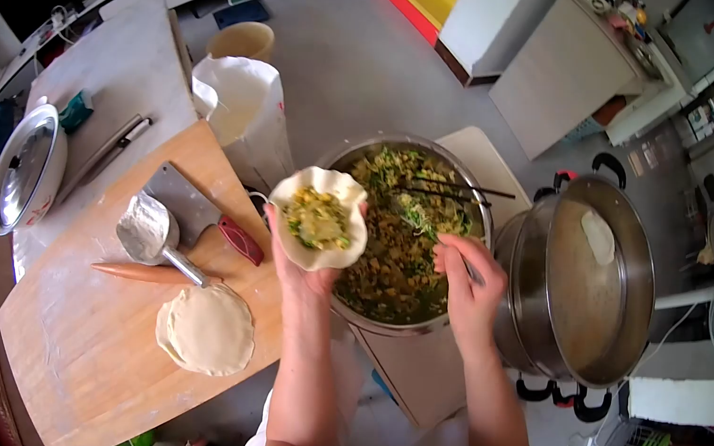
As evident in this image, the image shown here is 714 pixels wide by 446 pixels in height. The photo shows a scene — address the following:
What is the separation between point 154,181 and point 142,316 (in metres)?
0.27

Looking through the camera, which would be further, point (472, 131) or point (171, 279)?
point (472, 131)

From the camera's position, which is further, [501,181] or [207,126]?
[501,181]

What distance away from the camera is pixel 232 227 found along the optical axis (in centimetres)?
45.7

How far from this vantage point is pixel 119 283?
1.361 feet

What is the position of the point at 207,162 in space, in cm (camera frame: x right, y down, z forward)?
(-29.1, -12.1, 50.9)

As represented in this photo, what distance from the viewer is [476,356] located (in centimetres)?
28.3

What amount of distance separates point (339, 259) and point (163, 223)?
14.00 inches

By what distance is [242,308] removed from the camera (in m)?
0.44

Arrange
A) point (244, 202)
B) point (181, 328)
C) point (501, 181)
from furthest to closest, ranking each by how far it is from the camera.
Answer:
point (501, 181) → point (244, 202) → point (181, 328)

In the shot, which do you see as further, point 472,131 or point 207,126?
point 472,131

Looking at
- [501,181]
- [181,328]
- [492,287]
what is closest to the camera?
[492,287]

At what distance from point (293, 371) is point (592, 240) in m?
0.54

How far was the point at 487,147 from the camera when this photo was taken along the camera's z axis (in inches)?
25.33

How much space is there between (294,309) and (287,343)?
0.145 ft

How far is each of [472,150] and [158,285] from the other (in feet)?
2.37

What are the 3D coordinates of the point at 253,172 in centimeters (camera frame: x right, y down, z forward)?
(-26.1, -13.0, 70.1)

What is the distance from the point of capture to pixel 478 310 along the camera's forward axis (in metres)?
0.27

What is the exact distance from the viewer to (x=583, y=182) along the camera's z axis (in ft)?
1.20

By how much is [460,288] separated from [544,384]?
0.39 meters

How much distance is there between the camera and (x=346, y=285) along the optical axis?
0.48 metres

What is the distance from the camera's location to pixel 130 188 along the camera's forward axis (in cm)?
47.3

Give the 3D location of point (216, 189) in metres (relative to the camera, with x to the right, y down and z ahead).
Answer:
(-0.259, -0.064, 0.493)
